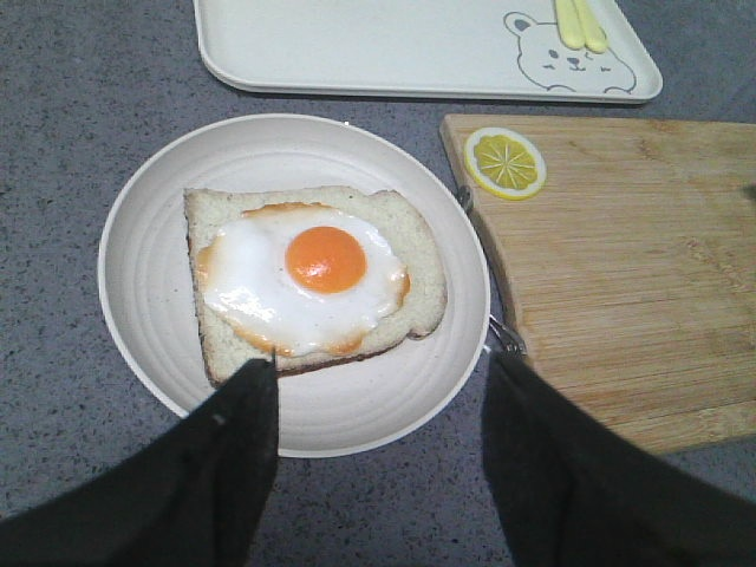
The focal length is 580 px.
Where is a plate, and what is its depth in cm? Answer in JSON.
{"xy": [347, 408], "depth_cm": 28.6}
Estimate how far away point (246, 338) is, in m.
0.274
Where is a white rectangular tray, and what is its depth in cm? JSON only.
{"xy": [373, 47], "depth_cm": 43.3}
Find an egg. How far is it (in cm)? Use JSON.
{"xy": [302, 278], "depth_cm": 29.2}
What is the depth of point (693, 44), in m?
0.564
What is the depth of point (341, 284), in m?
0.296
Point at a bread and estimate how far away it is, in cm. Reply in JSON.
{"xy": [208, 209], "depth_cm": 30.2}
